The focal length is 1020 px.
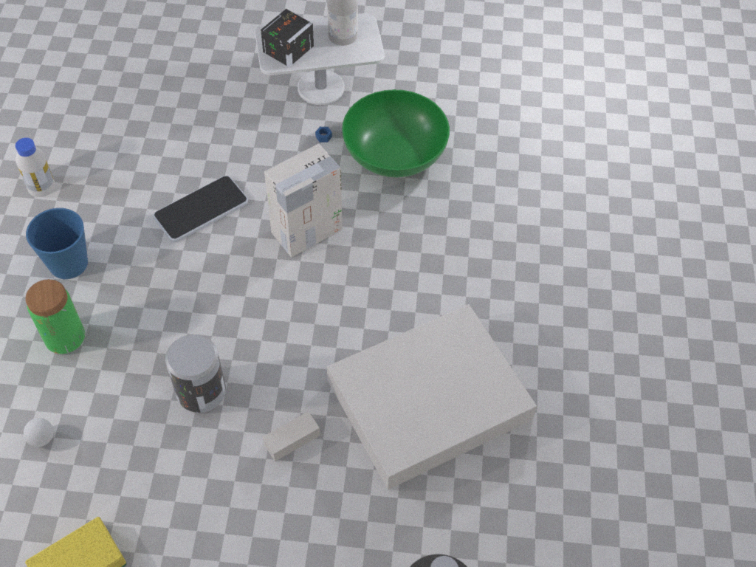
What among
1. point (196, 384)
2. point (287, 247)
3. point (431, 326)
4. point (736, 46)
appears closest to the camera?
point (196, 384)

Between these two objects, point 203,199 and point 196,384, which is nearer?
point 196,384

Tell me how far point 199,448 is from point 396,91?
720 mm

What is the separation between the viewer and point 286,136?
181.6 cm

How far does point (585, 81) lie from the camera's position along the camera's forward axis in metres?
1.903

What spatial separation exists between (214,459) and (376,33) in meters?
0.803

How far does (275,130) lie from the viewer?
71.79 inches

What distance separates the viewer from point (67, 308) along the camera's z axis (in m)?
1.487

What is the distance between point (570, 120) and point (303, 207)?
22.11 inches

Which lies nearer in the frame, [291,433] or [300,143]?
[291,433]

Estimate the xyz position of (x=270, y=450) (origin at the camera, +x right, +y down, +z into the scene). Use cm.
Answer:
(-15.3, 23.9, 145.8)

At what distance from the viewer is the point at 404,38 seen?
1959mm

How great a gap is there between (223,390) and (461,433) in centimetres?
35.6

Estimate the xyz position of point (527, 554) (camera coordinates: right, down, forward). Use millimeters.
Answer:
(205, 371, 1401)

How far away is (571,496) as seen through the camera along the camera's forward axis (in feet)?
4.751

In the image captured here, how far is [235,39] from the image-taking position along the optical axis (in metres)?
1.950

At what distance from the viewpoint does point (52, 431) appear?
57.77 inches
